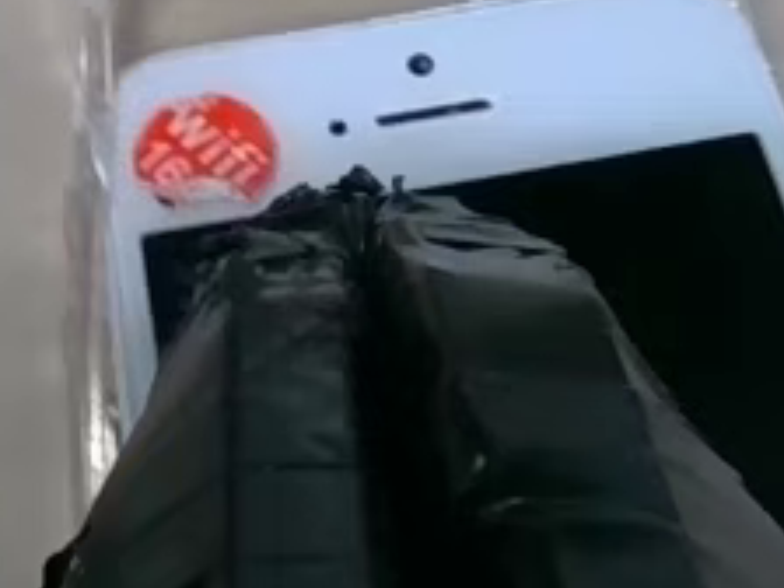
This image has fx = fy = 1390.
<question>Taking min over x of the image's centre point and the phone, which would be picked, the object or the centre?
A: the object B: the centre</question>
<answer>B</answer>
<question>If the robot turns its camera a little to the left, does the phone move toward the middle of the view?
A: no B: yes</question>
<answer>A</answer>
